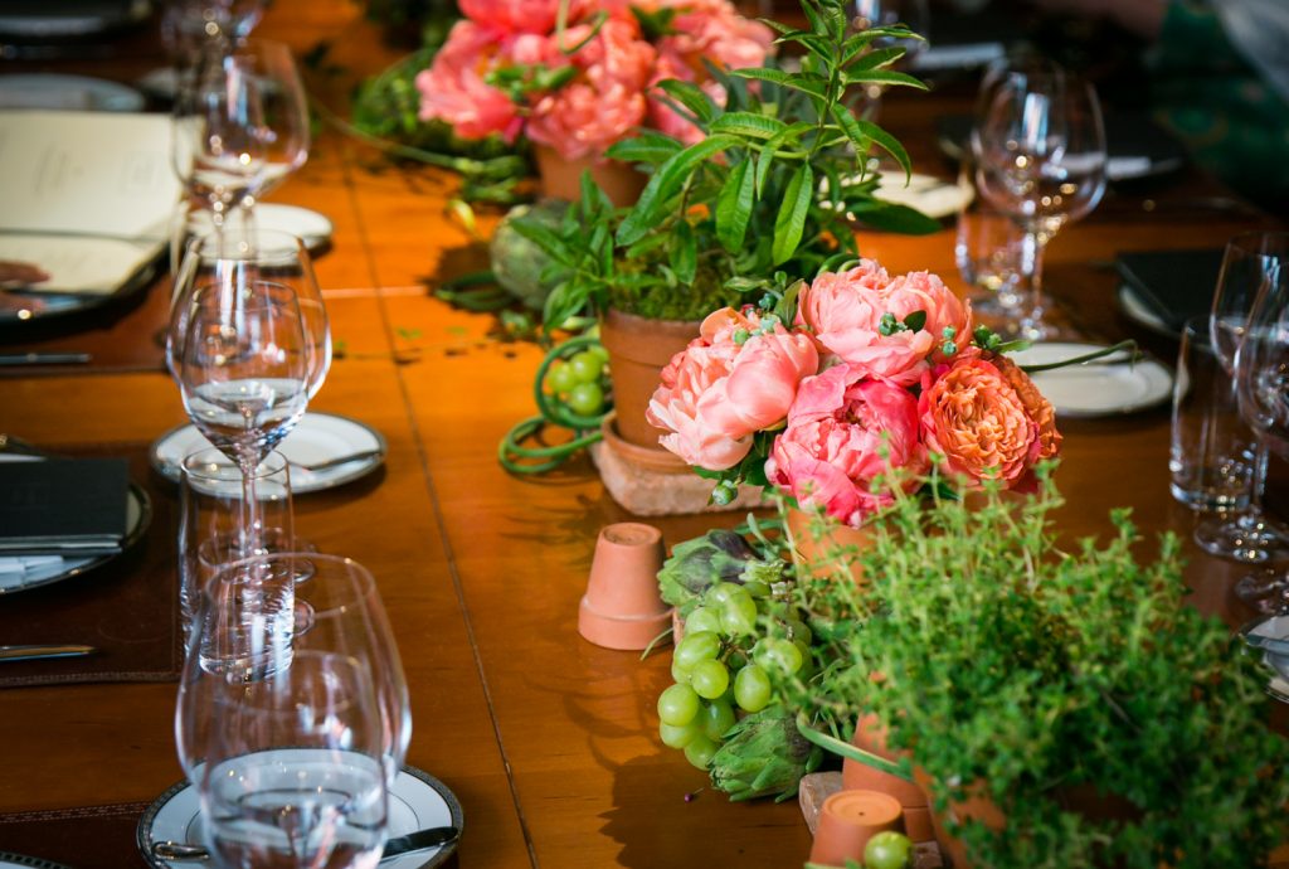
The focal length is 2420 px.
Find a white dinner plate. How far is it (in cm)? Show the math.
Location: (296, 450)
Opposite edges: (151, 450), (383, 450)
Apparent size = 383 - 151 = 232 px
Physical size ≈ 16.3 cm
Distance = focal length · physical size / apparent size = 2420 · 16.3 / 232 = 170.0 cm
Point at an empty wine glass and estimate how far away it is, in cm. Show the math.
Location: (1037, 165)
Opposite edges: (1035, 338), (1040, 62)
Apparent size = √((1040 - 1035)² + (338 - 62)²) = 276 px
Physical size ≈ 22.8 cm
Distance = focal length · physical size / apparent size = 2420 · 22.8 / 276 = 199.9 cm
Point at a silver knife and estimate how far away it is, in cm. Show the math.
Location: (389, 853)
Opposite edges: (152, 853), (460, 834)
Apparent size = √((460 - 152)² + (853 - 834)²) = 309 px
Physical size ≈ 15.1 cm
Distance = focal length · physical size / apparent size = 2420 · 15.1 / 309 = 118.3 cm
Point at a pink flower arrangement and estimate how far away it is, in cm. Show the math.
Location: (854, 396)
Opposite edges: (656, 392), (1051, 408)
Apparent size = √((1051 - 656)² + (408 - 392)²) = 395 px
Physical size ≈ 21.2 cm
Distance = focal length · physical size / apparent size = 2420 · 21.2 / 395 = 129.9 cm
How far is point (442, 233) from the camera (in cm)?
224.0
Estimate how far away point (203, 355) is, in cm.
139.8
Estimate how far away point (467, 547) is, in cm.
156.6
